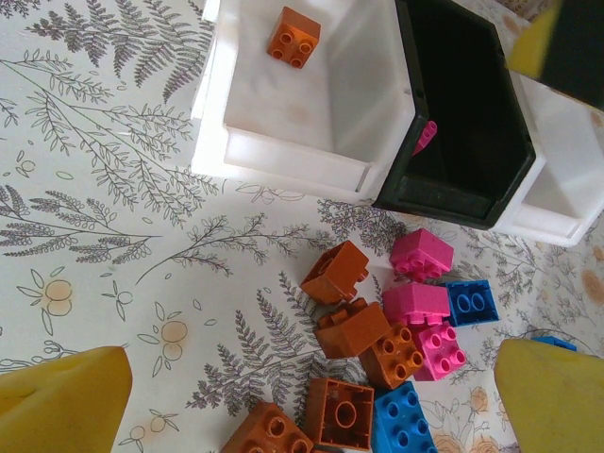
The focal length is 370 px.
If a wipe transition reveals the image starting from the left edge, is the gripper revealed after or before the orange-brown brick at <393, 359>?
before

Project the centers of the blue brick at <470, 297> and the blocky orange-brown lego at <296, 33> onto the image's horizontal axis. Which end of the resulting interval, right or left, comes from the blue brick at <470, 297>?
right

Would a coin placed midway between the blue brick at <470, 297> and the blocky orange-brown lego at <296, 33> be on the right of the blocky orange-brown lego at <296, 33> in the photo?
yes

